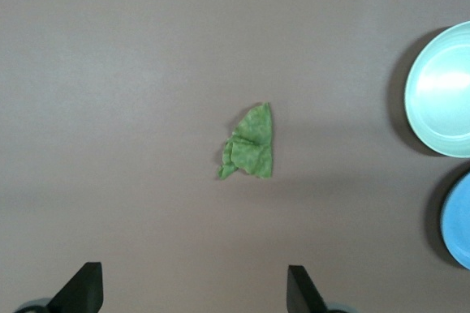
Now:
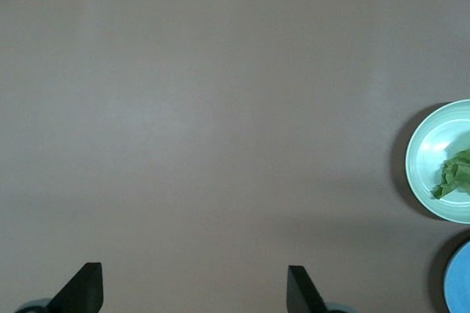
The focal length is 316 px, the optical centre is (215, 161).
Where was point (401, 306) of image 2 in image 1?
[399, 248]
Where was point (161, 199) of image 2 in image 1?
[137, 164]
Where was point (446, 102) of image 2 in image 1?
[447, 27]
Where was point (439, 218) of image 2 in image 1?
[438, 154]
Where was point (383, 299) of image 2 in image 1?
[382, 243]
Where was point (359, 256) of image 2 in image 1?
[357, 203]
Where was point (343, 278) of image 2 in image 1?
[342, 227]
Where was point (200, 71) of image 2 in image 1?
[167, 7]
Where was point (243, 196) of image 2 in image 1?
[230, 151]
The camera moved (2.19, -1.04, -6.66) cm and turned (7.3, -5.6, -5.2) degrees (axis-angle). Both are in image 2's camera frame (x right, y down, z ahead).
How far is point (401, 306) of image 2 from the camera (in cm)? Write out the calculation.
Same point in image 1: (399, 248)
Lens distortion: small
Without the rotation = (399, 248) rotated by (-7.3, 5.6, 5.2) degrees = (442, 321)
Disparity in x = 442 - 401 = 41 px
Pixels from centre = 442 - 215 = 227 px
Depth = (focal length × move right - pixels from centre × move ahead) / disparity = (316 × 2.19 - 227 × (-6.66)) / 41 = (692.04 - (-1511.82)) / 41 = 2203.86 / 41 = 53.8 cm
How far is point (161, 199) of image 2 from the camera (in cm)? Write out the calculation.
Same point in image 1: (137, 164)
Lens distortion: small
Without the rotation = (137, 164) rotated by (-7.3, 5.6, 5.2) degrees = (167, 198)
Disparity in x = 167 - 161 = 6 px, too small to triangulate
Estimated depth ≈ 57.0 cm
